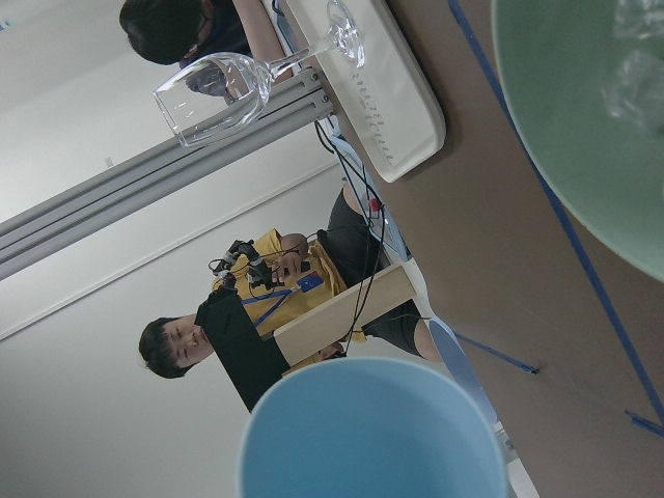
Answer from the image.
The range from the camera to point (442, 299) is 65.9 cm.
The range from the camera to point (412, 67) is 37.1 cm.
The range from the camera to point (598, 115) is 18.7 cm.
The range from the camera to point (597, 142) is 18.8 cm.
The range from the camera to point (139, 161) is 63.9 cm.
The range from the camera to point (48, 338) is 245.4 cm.
